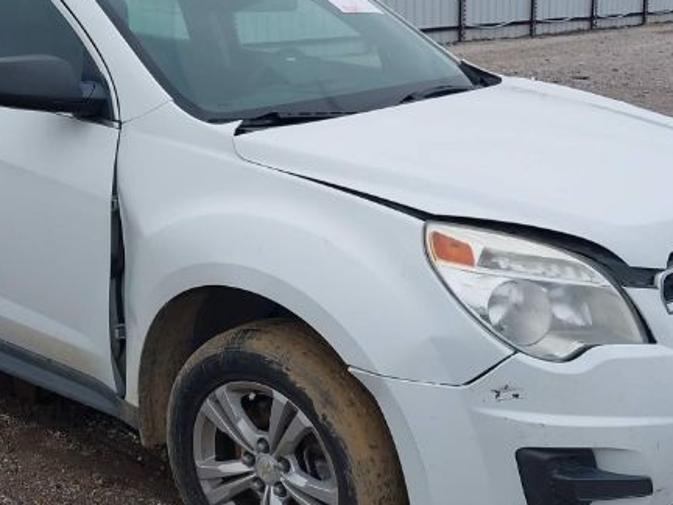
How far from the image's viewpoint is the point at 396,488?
2769 mm

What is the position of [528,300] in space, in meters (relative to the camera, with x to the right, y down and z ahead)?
(0.46, 0.11, 2.59)

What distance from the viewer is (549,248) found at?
8.63ft

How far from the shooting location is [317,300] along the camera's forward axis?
271 cm

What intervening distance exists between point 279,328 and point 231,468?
46 cm

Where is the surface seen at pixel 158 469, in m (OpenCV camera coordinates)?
(-0.66, 0.80, 3.89)

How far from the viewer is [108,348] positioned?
3329mm

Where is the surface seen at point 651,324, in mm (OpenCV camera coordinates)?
(747, 174, 2607)

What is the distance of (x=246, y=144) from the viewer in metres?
3.03

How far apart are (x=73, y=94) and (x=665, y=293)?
177 cm

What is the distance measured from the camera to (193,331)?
331 cm

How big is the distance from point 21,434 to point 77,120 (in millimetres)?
1457

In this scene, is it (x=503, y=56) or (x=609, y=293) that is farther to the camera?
(x=503, y=56)

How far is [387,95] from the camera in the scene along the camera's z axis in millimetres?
3625

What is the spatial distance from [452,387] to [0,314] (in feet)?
5.93

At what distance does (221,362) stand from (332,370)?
354 mm

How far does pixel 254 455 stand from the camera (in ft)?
9.87

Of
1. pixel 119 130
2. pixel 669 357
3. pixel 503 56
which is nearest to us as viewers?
pixel 669 357

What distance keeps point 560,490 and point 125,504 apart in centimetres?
169

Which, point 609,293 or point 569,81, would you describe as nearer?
point 609,293

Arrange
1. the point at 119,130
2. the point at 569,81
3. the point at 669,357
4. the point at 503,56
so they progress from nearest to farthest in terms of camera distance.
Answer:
the point at 669,357
the point at 119,130
the point at 569,81
the point at 503,56

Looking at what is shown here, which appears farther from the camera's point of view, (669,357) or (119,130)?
(119,130)

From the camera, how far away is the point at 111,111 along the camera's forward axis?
3.29 m
